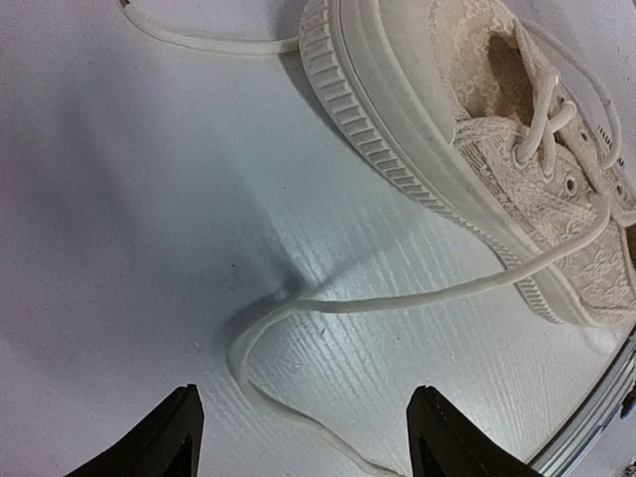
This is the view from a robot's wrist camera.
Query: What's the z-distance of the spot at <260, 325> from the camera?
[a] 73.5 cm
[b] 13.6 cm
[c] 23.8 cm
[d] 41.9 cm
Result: [b] 13.6 cm
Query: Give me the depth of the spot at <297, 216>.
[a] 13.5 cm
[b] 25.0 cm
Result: [a] 13.5 cm
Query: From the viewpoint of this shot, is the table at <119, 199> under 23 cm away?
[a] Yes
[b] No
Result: [a] Yes
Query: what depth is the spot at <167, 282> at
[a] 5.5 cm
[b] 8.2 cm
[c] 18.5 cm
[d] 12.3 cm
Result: [d] 12.3 cm
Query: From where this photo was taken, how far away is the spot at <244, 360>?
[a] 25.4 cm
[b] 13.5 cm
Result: [b] 13.5 cm
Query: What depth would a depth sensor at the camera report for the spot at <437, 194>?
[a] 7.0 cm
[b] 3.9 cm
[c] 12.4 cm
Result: [c] 12.4 cm
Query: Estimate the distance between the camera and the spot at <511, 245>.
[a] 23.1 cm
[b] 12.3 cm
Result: [b] 12.3 cm
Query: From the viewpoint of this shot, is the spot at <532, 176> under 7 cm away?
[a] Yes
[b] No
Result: [b] No
